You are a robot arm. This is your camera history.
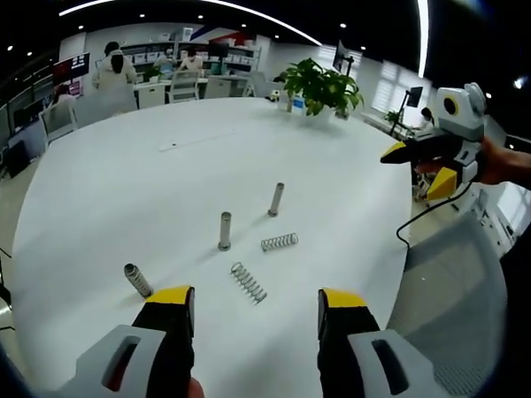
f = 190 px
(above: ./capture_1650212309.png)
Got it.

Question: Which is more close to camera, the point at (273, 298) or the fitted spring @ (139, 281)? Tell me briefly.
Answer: The fitted spring @ (139, 281) is nearer the lens.

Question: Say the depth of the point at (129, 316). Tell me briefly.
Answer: 13.2 centimetres.

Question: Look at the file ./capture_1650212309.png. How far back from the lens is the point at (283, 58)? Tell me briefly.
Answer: I'd estimate 534.0 centimetres.

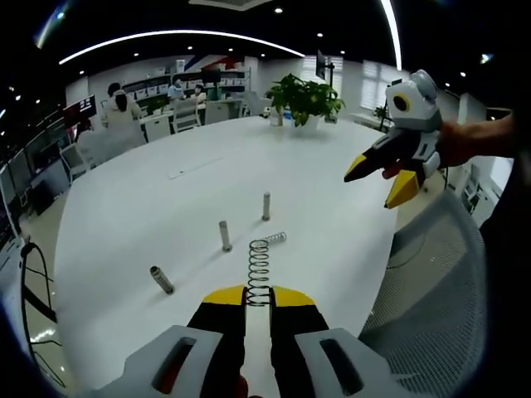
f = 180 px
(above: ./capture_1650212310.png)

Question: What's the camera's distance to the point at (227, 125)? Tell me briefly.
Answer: Roughly 107.2 centimetres.

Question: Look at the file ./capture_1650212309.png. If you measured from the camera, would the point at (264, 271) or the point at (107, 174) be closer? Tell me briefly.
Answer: The point at (264, 271), by the look of it.

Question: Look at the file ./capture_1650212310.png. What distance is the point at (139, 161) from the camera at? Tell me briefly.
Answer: Looks like 62.7 centimetres.

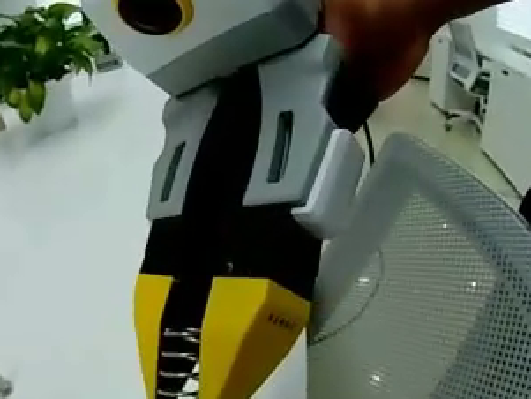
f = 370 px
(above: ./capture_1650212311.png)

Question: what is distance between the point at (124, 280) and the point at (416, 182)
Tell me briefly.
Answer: About 28.6 centimetres, straight-line.

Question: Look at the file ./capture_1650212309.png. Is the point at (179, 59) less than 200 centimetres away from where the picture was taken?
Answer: No.

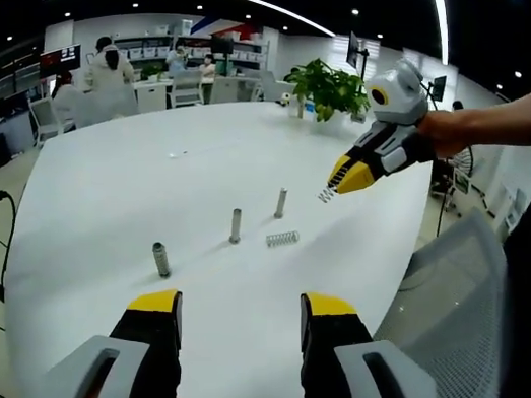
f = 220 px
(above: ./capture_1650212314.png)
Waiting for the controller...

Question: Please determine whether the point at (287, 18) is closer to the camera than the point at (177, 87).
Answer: No.

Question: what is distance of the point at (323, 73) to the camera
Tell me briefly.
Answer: Looks like 77.4 centimetres.

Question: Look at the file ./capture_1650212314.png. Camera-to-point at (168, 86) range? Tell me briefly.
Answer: It's 249.9 centimetres away.

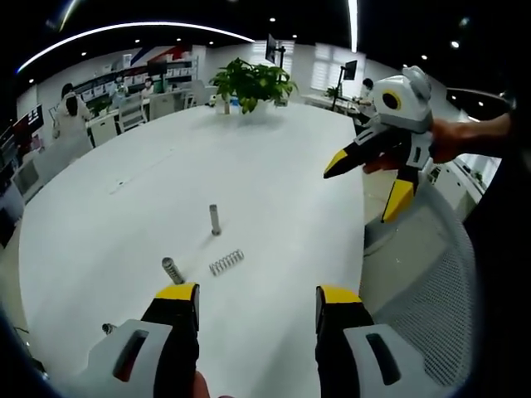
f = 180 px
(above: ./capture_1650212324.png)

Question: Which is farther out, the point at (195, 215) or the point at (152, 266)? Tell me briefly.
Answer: The point at (195, 215) is further away.

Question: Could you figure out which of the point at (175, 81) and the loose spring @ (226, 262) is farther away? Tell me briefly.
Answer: I'd go with the point at (175, 81).

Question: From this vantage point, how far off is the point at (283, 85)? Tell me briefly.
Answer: That's 64.1 centimetres.

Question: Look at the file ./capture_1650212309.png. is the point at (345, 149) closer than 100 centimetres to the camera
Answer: Yes.

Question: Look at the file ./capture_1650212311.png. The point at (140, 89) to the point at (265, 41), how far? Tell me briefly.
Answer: approx 99.1 centimetres

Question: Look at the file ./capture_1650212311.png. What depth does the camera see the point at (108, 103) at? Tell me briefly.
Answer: I'd say 91.6 centimetres.

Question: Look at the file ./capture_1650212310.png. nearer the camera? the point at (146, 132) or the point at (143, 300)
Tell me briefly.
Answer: It looks like the point at (143, 300) is nearer.

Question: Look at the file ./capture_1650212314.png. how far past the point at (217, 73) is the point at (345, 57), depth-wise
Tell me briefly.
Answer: The point at (345, 57) is 114.9 centimetres farther back.

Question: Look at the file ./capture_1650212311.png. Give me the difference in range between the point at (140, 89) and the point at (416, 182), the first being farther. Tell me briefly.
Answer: The gap is 74.9 centimetres.

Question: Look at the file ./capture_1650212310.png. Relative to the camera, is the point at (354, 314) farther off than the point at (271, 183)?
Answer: No.

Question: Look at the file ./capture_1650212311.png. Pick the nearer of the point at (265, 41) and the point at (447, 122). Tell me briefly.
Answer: The point at (265, 41) sits closer.

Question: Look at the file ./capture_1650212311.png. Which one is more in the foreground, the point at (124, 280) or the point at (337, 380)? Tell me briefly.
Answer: Should be the point at (337, 380).

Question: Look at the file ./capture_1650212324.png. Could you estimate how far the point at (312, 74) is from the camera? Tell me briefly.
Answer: Estimated at 401.1 centimetres.

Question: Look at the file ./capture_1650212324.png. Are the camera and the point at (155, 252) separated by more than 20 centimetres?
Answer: Yes.

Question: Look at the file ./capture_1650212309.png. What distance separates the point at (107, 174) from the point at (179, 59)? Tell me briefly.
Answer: roughly 553.7 centimetres

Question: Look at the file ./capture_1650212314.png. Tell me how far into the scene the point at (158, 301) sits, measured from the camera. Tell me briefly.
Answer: That's 8.3 centimetres.

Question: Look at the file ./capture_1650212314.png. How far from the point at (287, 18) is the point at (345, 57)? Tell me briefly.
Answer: That's roughly 208.7 centimetres.

